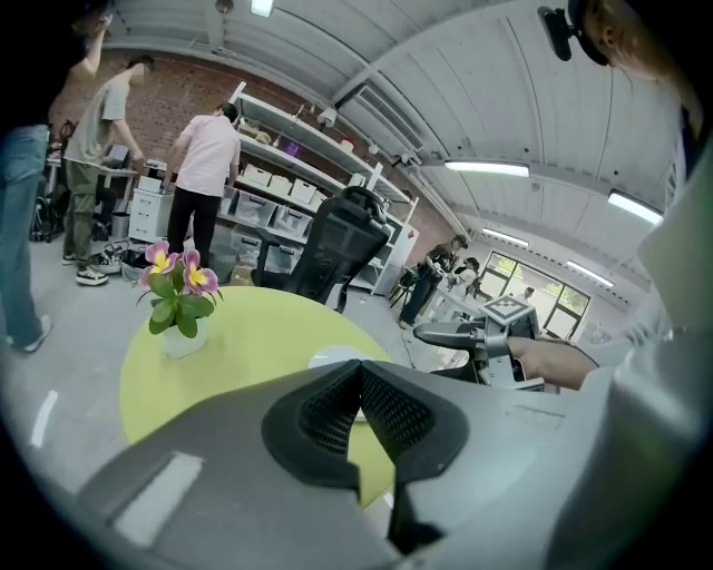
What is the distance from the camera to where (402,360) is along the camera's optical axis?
155.6 cm

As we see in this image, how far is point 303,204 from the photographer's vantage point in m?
1.837

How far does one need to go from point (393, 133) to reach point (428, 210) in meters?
2.306

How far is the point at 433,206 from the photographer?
3909mm

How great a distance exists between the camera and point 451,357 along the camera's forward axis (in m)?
2.026

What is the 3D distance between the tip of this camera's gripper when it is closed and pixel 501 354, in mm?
181

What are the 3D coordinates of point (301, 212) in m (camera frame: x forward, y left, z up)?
(2.071, 0.761, 0.914)

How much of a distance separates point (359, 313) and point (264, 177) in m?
1.971

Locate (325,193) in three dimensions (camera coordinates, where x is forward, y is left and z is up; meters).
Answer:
(2.352, 0.500, 1.332)

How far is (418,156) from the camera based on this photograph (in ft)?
8.885

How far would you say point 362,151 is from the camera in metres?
2.419

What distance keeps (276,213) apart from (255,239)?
0.406 metres

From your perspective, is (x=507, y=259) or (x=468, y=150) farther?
(x=507, y=259)

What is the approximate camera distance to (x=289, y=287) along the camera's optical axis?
75.1 cm

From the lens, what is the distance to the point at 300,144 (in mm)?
1903

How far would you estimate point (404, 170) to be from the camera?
290.3 centimetres

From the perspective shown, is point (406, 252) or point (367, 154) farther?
point (406, 252)

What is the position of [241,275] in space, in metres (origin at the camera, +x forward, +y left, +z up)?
(1.440, 1.142, 0.053)

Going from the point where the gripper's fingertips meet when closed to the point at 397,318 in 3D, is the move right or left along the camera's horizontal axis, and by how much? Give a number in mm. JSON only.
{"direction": "right", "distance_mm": 592}

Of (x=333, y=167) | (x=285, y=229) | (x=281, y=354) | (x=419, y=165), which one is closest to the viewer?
(x=281, y=354)

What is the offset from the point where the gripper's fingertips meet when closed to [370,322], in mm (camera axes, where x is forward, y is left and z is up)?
(1979, -137, -470)

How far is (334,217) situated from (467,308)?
133.1 centimetres

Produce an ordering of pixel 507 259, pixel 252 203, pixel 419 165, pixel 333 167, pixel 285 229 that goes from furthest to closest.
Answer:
pixel 507 259 → pixel 419 165 → pixel 333 167 → pixel 285 229 → pixel 252 203

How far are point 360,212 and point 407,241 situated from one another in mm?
2606

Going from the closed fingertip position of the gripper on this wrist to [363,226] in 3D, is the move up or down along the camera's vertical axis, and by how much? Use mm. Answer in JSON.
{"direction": "up", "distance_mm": 307}

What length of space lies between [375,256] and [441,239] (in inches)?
105.71
